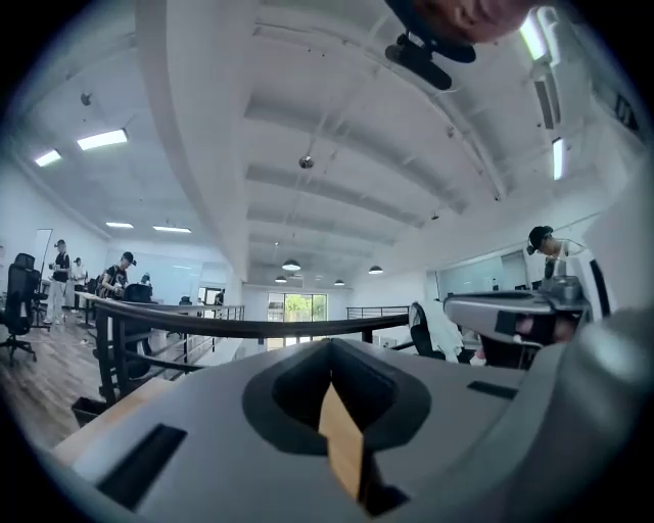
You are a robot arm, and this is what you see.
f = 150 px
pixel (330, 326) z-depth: 0.8 m.
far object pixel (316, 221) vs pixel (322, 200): Pixel (316, 221).
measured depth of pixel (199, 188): 1.2 m.
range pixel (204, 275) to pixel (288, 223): 3.4 m.
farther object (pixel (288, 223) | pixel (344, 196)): Pixel (288, 223).
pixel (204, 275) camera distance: 4.4 m.
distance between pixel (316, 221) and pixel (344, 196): 1.4 m.
